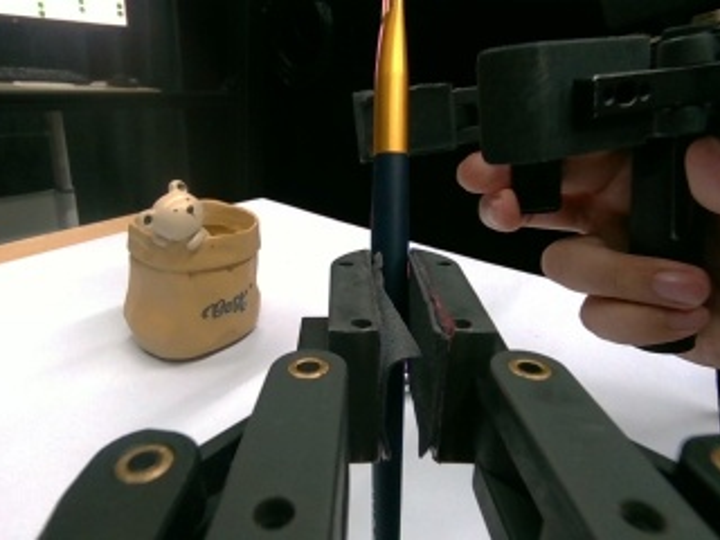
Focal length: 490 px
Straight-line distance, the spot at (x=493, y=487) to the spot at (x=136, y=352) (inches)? About 11.0 in apart.
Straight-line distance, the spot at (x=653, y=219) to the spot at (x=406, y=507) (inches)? About 6.1 in apart.
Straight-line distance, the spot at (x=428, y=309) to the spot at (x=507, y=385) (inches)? About 0.9 in apart.
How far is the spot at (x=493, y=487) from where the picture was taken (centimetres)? Maybe 6.9 cm.
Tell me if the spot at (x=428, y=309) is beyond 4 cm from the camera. yes
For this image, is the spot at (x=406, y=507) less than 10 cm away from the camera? no
